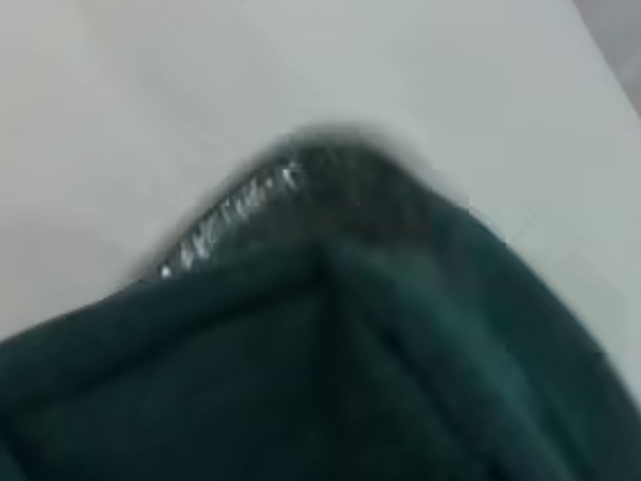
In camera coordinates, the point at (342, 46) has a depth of 24.1 in.
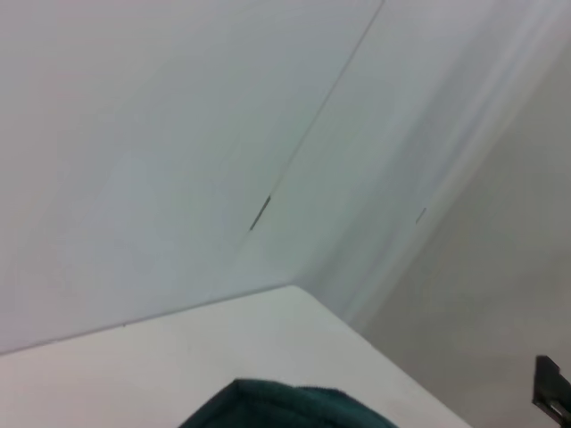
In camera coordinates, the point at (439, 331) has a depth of 63.1 in.
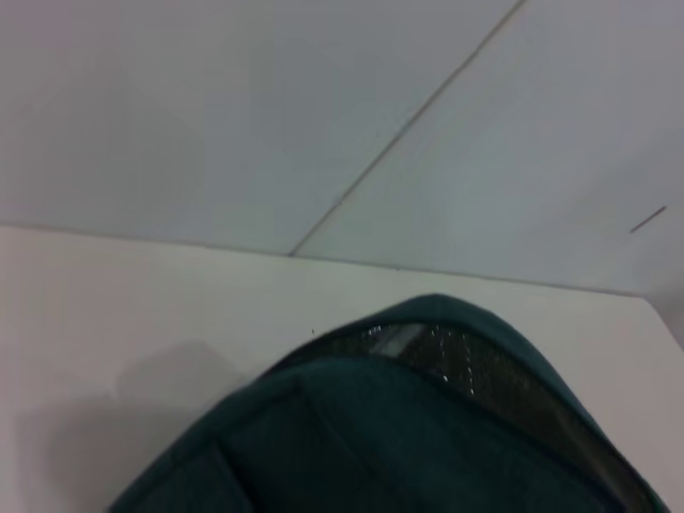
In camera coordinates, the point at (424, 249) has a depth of 22.7 in.
